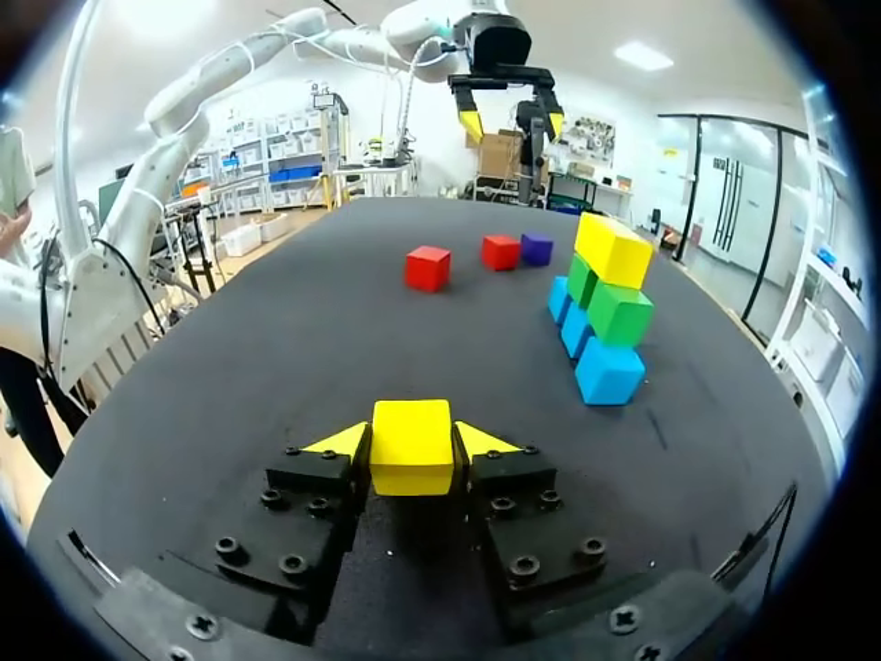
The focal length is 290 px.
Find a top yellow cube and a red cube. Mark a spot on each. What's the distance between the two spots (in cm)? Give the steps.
Top yellow cube: at (610, 247), depth ≈ 13.8 cm
Red cube: at (427, 271), depth ≈ 24.8 cm
Gap in the image plane ≈ 10.3 cm
Depth gap = 24.8 - 13.8 = 11.0 cm
Distance = √(gap in the image plane² + depth gap²) = √(10.3² + 11.0²) = 15.1 cm
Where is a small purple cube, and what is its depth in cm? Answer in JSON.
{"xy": [537, 248], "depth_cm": 31.2}
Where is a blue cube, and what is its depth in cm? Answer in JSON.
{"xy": [610, 372], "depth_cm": 13.3}
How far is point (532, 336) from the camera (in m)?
0.20
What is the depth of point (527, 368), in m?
0.17
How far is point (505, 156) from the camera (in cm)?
312.9
